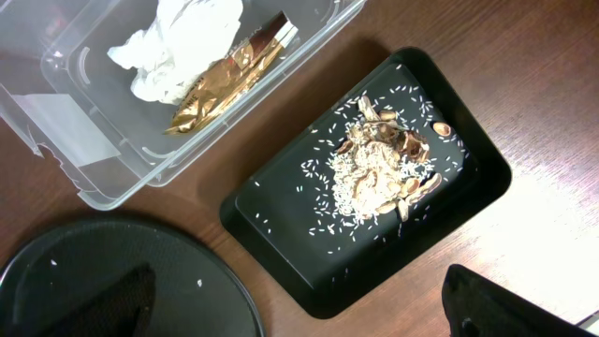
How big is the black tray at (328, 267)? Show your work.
Physical size ≈ 28.2 cm
Edges: (269, 272), (466, 108)
Size in the image = sqrt((466 - 269)^2 + (272 - 108)^2) = 256 px
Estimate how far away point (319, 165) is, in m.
0.354
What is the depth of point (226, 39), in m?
0.289
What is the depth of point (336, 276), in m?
0.384
